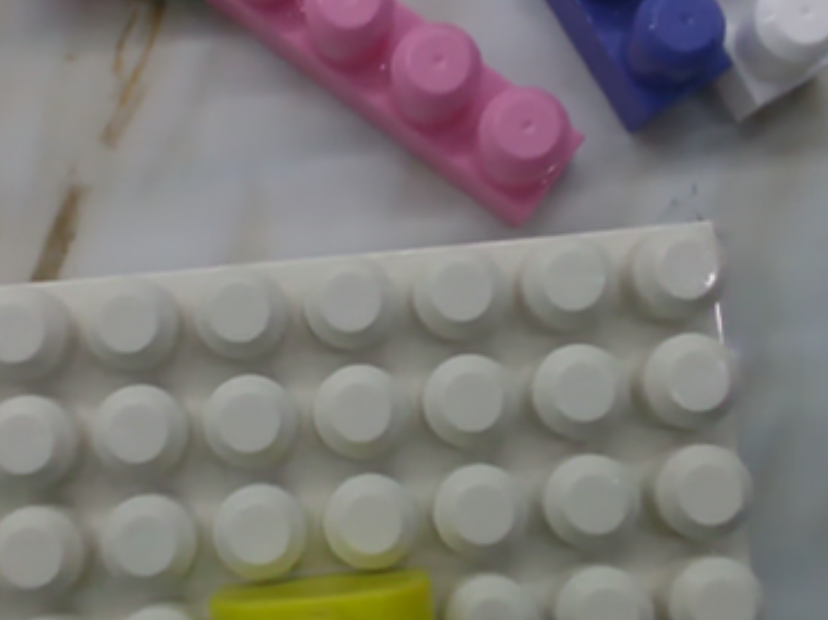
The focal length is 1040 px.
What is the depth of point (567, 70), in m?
0.341
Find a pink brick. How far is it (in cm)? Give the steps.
Position in the image: (484, 128)
Edges: (355, 106), (419, 18)
Size in pixels = √((419 − 355)² + (106 − 18)²) = 109 px
Real size ≈ 3.4 cm
Depth = focal length × real size / size in pixels = 1040 × 3.4 / 109 = 32.4 cm
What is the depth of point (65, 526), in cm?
29.3
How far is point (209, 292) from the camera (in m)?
0.291
